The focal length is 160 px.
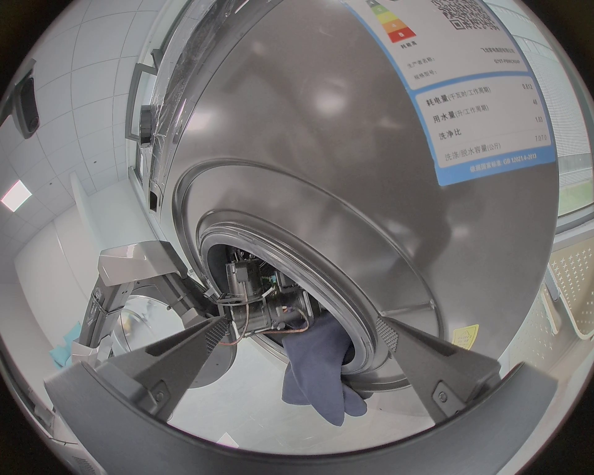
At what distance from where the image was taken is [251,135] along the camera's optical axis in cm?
8.4

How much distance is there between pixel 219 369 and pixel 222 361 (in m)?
0.04

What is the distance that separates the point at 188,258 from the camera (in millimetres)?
336

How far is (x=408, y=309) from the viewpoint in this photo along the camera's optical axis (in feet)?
0.31

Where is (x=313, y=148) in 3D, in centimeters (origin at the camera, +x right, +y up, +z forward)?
(0.7, 4.3, 7.2)

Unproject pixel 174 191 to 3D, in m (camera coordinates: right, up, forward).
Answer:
(-0.174, 0.065, 0.188)

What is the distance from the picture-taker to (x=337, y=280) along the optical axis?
4.82 inches

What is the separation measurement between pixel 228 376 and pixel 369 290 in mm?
936

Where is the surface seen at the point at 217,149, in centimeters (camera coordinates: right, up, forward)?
(-6.0, 6.6, 10.4)

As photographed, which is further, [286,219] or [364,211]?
[286,219]

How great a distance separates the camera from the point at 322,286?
128 millimetres

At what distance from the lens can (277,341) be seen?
0.34 m

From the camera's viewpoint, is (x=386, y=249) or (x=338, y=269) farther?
(x=338, y=269)

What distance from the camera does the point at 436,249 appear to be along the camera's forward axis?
0.06m

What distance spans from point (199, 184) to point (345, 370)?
0.32 m

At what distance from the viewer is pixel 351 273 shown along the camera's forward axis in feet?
0.36

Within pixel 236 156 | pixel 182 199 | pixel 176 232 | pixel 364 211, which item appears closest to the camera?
pixel 364 211

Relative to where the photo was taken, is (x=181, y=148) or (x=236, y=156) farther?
(x=181, y=148)

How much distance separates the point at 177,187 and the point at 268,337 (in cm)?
36.0

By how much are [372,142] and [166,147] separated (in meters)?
0.21

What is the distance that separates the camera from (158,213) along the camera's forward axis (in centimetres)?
29.7

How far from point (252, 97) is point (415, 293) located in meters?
0.15

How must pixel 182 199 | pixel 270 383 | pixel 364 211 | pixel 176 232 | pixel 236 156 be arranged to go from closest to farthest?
pixel 364 211 → pixel 236 156 → pixel 182 199 → pixel 176 232 → pixel 270 383
